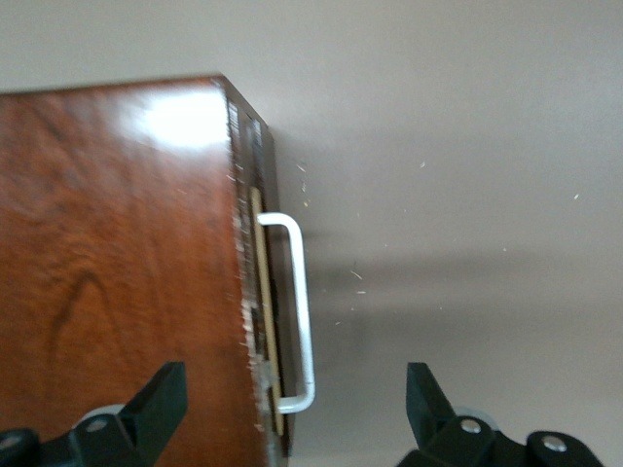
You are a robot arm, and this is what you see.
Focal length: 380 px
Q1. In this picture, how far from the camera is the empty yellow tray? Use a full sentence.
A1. I don't see an empty yellow tray.

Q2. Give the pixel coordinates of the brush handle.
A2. No brush handle in view, so I can't say.

